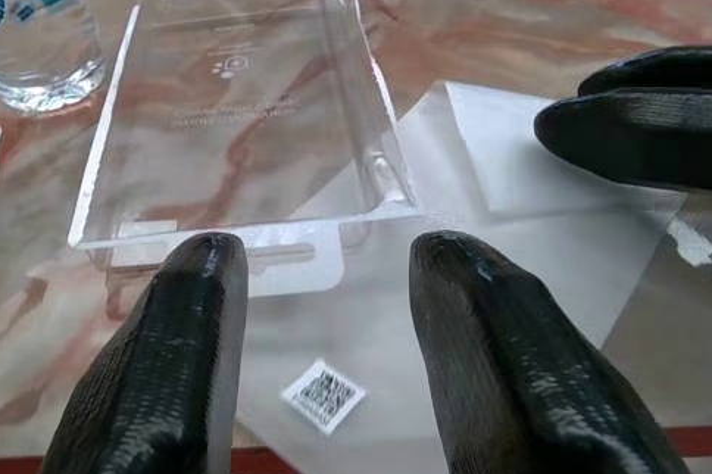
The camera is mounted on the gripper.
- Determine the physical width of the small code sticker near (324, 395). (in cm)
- ~1.5 cm.
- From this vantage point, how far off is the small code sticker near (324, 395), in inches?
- ~5.8 in.
